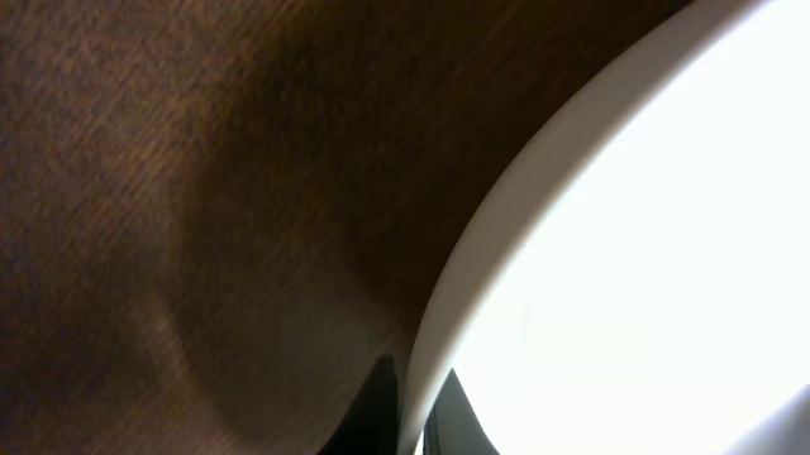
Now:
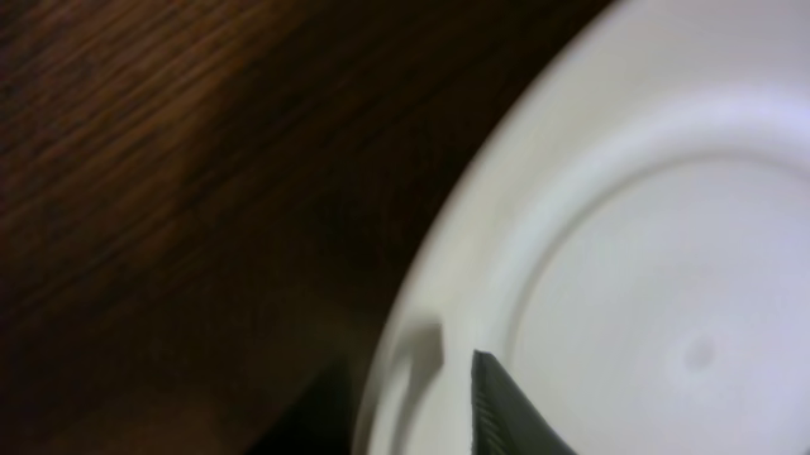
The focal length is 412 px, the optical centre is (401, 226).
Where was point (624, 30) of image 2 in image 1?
out of view
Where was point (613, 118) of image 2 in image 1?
out of view
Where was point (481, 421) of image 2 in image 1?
on the gripper
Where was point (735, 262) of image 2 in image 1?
out of view
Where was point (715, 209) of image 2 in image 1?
out of view
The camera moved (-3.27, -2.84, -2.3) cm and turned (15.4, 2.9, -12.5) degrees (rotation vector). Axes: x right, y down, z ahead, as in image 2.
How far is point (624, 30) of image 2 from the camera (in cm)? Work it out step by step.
Same point in image 1: out of view, so can't triangulate
Depth by eye ≈ 9.7 cm
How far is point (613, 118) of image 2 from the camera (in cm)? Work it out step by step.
Same point in image 1: out of view, so can't triangulate
Depth by eye ≈ 9.7 cm
